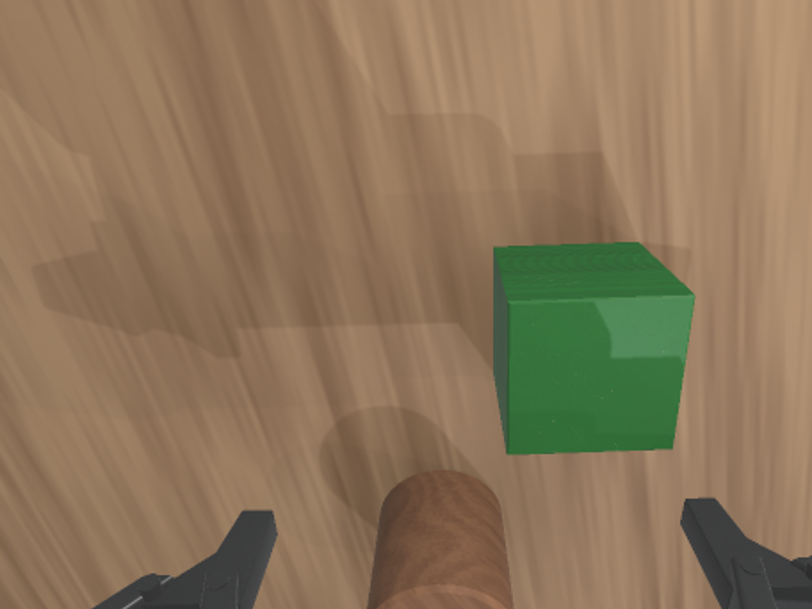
What's the approach-axis offset to the point at [138, 349] from the fingertips? Roughly is fine. Tell me briefly.
Estimated 5 centimetres.
Which direction, up or down in its own view, must the hand go to point right at the cylinder @ [440, 565]? Tell me briefly.
Go down.
How much left-right adjustment before the fingers are lined up with the cylinder @ [440, 565]? Roughly is fine. Tell me briefly.
From here, 1 centimetre left.
How far should the hand move laterally to line up with the point at [138, 349]? Roughly is fine. Tell me briefly.
Looks like 11 centimetres left.
Next target the cube @ [588, 348]: what gripper-frame move gets the fingertips there? Roughly is fine. Tell me briefly.
3 centimetres right, 5 centimetres up and 1 centimetre forward, relative to the hand.
